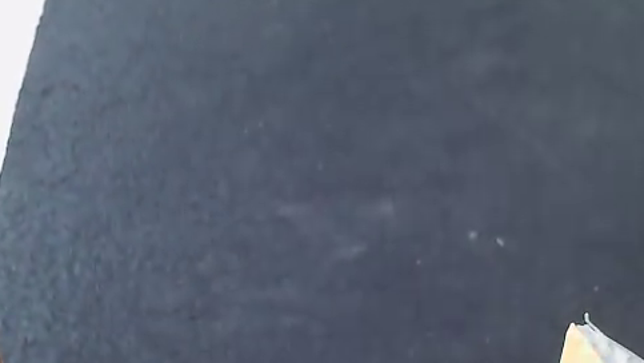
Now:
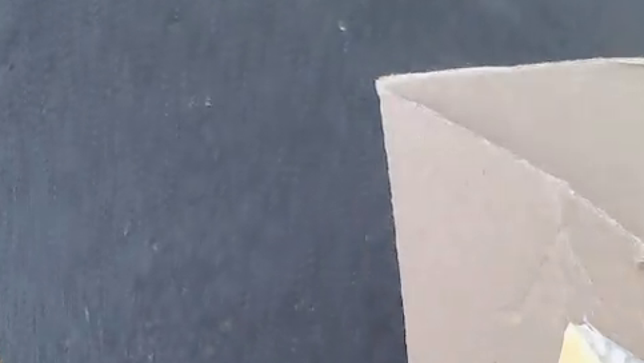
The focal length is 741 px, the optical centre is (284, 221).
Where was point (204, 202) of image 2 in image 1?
[620, 112]
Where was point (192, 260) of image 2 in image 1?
[615, 138]
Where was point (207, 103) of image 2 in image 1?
[617, 65]
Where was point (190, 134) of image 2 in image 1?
[609, 78]
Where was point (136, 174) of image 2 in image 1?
[583, 90]
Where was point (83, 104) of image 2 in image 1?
[550, 51]
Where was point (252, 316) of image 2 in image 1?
out of view
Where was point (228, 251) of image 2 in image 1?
[633, 138]
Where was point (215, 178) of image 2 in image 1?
[624, 102]
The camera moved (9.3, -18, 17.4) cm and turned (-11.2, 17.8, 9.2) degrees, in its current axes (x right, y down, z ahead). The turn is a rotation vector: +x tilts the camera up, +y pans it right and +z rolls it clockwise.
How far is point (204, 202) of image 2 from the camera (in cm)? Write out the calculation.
Match in image 1: (620, 112)
Lens distortion: too large to triangulate
Depth ≈ 29.1 cm
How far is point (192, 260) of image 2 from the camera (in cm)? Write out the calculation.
Match in image 1: (615, 138)
Lens distortion: too large to triangulate
Depth ≈ 28.2 cm
